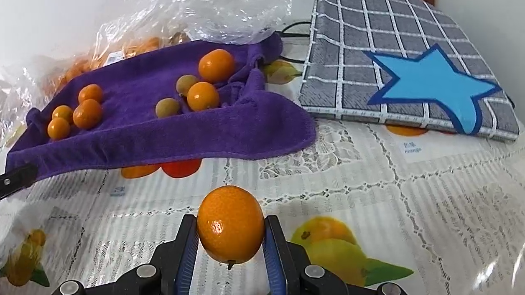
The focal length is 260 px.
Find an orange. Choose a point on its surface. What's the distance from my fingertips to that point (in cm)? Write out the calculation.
Where the fingertips would meet: at (232, 228), depth ≈ 12.9 cm
Orange: at (230, 222), depth ≈ 10.2 cm
Forward = object depth − fingertip depth = 10.2 − 12.9 = -2.7 cm
Right of the fingertips ≈ -0.1 cm
Down from the fingertips ≈ -1.0 cm
Distance = √(forward² + right² + down²) = √((-2.7)² + (-0.1)² + (-1.0)²) = 2.9 cm
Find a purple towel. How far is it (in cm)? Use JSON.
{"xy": [256, 124], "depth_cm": 19.0}
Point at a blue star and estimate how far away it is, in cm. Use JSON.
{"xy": [428, 79], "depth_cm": 19.2}
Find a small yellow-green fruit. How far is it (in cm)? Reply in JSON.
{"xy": [168, 107], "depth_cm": 25.1}
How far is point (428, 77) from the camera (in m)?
0.195
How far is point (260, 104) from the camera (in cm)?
18.9
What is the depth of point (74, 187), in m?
0.228
